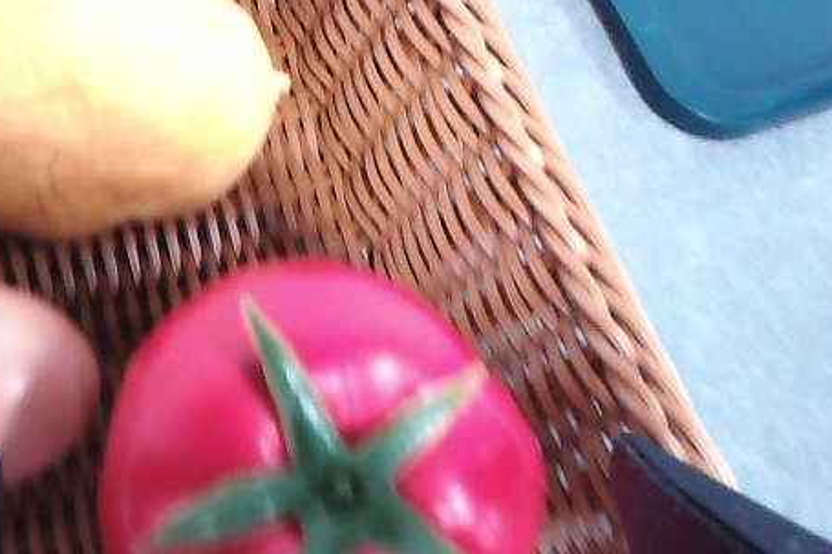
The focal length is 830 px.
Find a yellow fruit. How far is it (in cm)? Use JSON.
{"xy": [33, 83], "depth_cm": 16.4}
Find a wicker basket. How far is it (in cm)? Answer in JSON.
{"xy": [412, 161], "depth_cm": 19.9}
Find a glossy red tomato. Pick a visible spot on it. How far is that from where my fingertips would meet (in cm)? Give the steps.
Where the fingertips would meet: at (316, 462), depth ≈ 12.3 cm
Glossy red tomato: at (322, 476), depth ≈ 12.9 cm
Forward = object depth - fingertip depth = 12.9 - 12.3 = 0.6 cm
Right of the fingertips ≈ 0.1 cm
Down from the fingertips ≈ 0.4 cm
Straight-line distance = sqrt(forward^2 + right^2 + down^2) = sqrt(0.6^2 + 0.1^2 + 0.4^2) = 0.7 cm
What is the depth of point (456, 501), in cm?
13.2
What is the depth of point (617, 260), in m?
0.166
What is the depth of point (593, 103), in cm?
25.2
